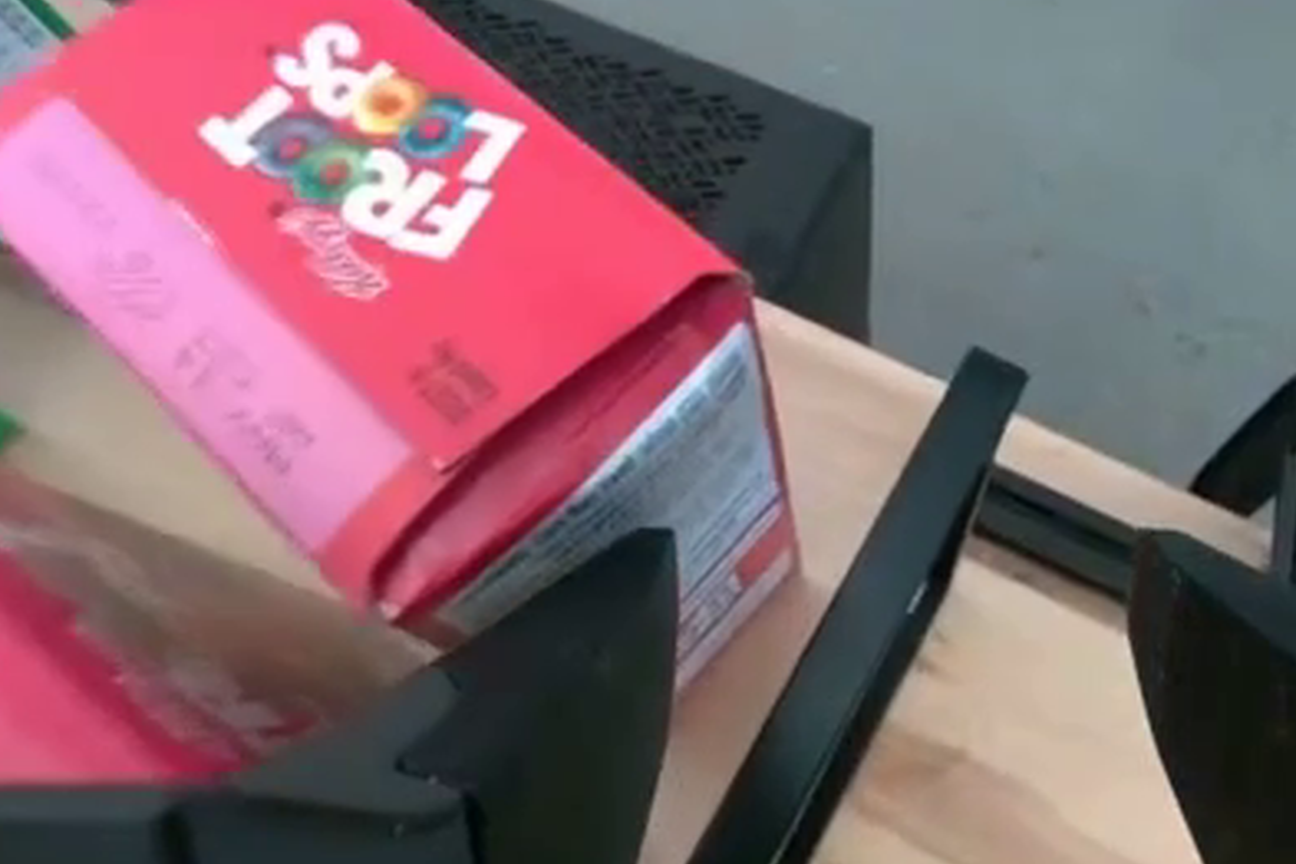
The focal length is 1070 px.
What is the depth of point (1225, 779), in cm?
8.6
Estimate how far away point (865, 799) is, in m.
0.33
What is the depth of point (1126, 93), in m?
1.40
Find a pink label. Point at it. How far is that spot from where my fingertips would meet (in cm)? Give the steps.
Where the fingertips would meet: pixel (910, 577), depth ≈ 10.9 cm
Pink label: pixel (57, 189), depth ≈ 9.4 cm
Forward = object depth - fingertip depth = 9.4 - 10.9 = -1.5 cm
Right of the fingertips ≈ -7.7 cm
Down from the fingertips ≈ -3.7 cm
Total distance = √(forward² + right² + down²) = √((-1.5)² + (-7.7)² + (-3.7)²) = 8.7 cm
